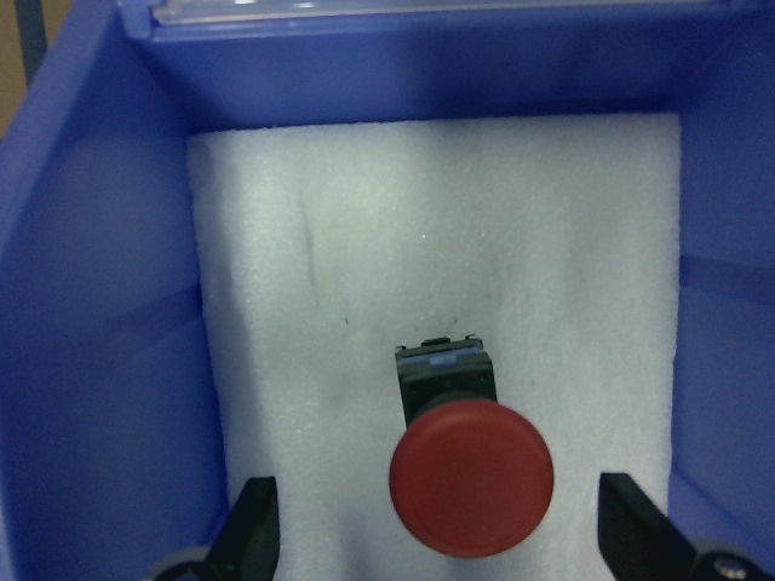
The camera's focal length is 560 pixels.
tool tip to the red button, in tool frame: right: 0.6 cm, up: 2.0 cm, back: 3.1 cm
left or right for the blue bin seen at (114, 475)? left
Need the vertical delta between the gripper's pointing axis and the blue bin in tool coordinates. up: 1.7 cm
